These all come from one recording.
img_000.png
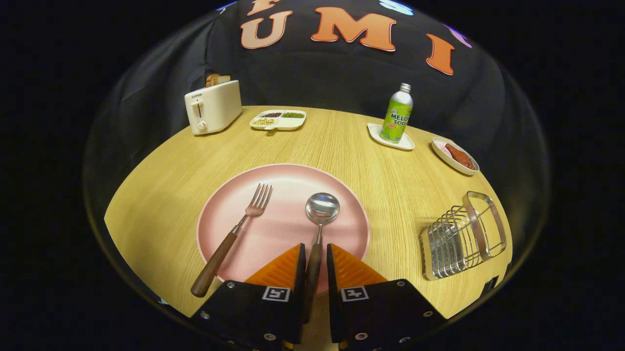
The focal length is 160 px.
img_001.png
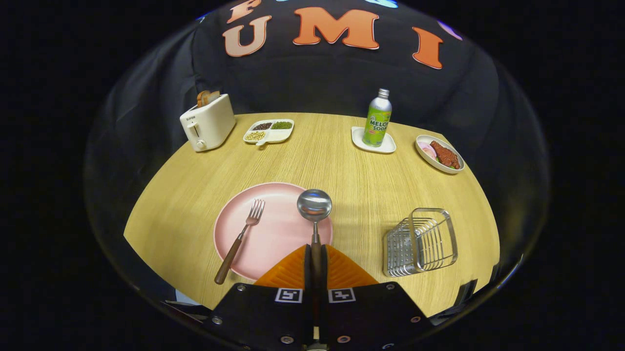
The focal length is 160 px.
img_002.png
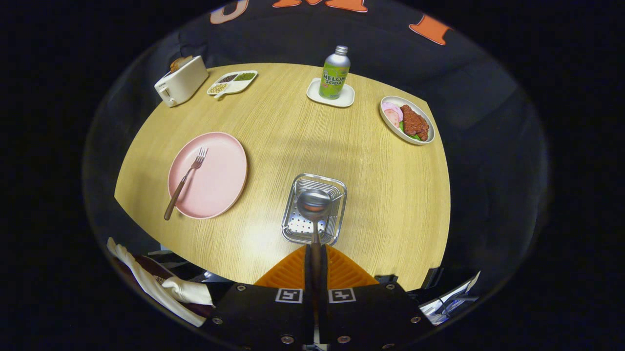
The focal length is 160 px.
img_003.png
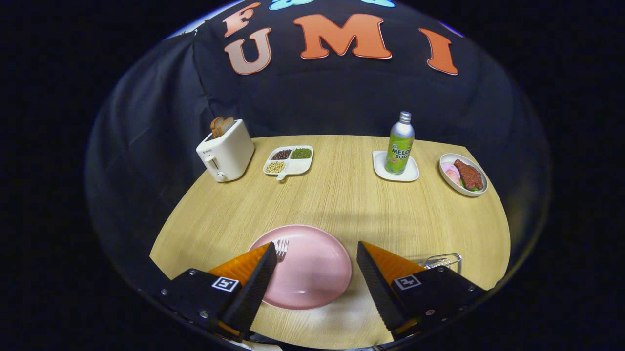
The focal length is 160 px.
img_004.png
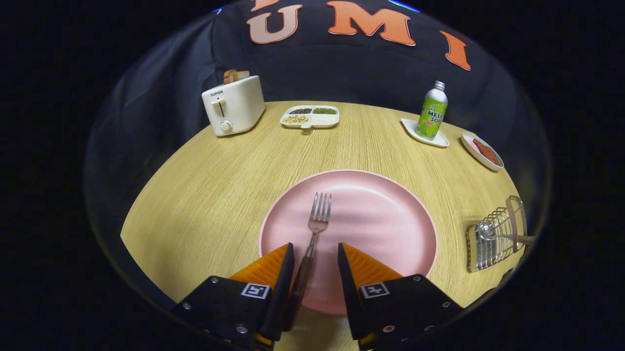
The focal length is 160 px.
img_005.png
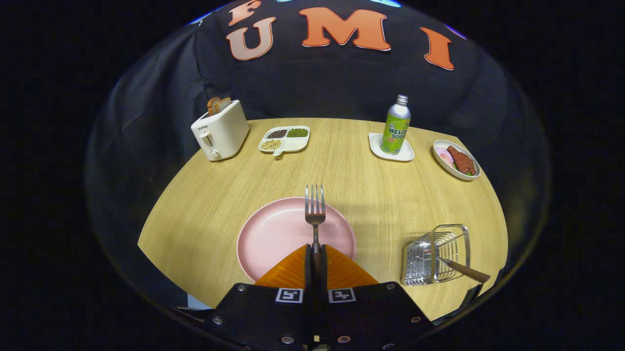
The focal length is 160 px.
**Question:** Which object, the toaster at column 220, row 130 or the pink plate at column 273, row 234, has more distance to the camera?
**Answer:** toaster

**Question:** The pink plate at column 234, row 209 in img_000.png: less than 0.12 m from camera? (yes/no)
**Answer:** no

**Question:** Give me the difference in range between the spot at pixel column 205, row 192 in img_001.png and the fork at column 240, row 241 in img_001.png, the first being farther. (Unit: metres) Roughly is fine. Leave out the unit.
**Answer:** 0.10

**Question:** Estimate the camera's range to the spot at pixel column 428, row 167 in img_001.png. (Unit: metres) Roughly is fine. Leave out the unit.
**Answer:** 0.38

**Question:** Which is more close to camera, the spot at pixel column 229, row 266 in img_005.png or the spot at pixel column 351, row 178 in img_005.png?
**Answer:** spot at pixel column 229, row 266 in img_005.png

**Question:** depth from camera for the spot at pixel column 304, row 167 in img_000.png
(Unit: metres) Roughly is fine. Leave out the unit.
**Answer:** 0.24

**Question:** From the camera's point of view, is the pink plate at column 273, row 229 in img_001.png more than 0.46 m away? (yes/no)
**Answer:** no

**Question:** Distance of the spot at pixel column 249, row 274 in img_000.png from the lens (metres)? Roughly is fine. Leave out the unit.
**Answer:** 0.13

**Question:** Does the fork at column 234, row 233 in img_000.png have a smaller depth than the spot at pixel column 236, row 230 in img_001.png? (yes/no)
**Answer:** yes

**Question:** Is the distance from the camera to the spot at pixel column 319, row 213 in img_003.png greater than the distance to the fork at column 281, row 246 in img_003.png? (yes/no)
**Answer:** yes

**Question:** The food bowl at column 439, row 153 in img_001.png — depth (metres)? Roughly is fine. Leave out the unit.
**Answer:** 0.40

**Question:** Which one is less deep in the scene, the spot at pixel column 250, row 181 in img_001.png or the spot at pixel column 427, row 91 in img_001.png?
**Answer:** spot at pixel column 250, row 181 in img_001.png

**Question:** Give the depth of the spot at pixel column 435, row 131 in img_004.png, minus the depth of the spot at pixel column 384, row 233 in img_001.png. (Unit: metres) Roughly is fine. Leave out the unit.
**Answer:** 0.06

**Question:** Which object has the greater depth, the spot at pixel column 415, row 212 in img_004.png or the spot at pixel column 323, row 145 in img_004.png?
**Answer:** spot at pixel column 323, row 145 in img_004.png

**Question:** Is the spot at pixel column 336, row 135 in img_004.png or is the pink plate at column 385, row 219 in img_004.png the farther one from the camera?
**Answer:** spot at pixel column 336, row 135 in img_004.png

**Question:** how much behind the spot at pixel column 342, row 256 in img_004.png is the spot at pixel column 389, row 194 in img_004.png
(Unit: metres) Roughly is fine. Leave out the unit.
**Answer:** 0.08

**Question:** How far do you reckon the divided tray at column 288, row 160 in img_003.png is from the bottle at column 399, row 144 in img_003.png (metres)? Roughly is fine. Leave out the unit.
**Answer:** 0.33

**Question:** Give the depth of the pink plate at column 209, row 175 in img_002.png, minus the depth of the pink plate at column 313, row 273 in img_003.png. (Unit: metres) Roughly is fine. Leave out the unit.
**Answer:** 0.04

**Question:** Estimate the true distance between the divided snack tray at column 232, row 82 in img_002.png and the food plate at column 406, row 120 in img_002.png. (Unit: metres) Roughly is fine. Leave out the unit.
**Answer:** 0.55

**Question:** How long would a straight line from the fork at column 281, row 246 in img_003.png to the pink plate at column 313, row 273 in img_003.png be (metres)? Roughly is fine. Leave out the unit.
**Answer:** 0.09

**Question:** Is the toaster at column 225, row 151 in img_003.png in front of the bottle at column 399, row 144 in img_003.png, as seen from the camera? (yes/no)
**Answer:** no

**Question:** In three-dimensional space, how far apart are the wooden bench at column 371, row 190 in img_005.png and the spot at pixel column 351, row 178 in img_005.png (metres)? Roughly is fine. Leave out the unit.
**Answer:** 0.06

